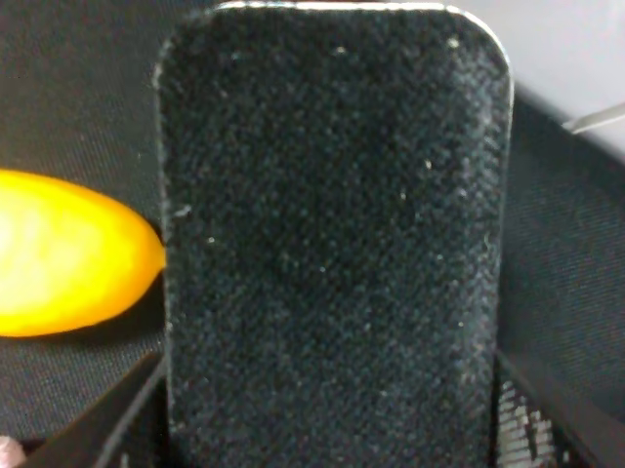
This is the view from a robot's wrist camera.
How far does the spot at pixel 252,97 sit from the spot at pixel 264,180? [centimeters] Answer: They're about 1.2 cm apart.
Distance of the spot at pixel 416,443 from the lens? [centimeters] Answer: 9.2 cm, roughly.
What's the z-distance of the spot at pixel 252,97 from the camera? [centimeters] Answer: It's 8.2 cm away.
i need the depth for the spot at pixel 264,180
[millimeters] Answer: About 84 mm.
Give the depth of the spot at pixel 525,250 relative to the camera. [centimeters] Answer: 26.3 cm, roughly.
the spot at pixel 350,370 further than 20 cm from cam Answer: No
